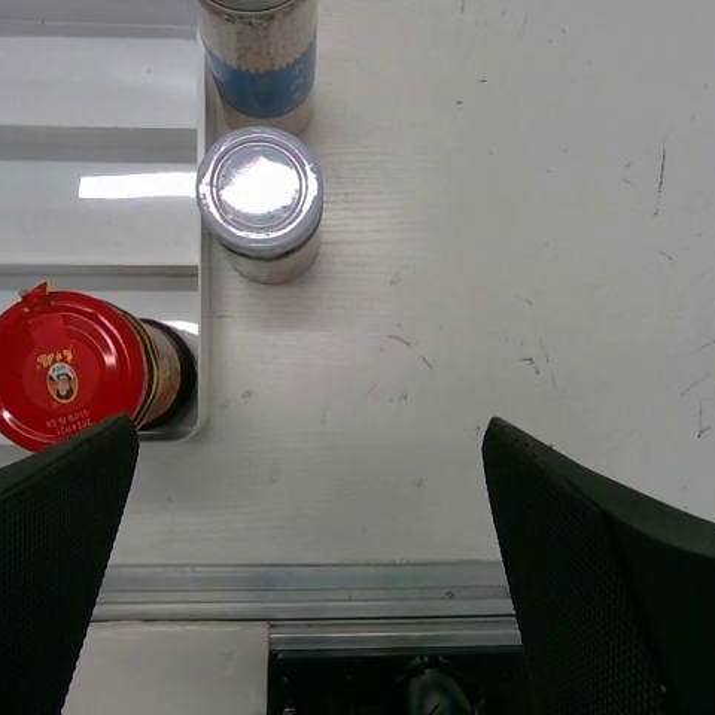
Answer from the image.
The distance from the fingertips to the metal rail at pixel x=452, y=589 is 273 mm.
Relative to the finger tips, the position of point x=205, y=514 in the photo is lower.
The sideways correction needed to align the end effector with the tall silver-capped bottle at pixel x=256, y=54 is 32 mm left.
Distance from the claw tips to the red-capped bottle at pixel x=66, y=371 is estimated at 126 mm.
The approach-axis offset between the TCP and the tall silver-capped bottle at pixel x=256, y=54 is 210 mm.
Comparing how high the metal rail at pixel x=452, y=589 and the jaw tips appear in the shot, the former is lower.
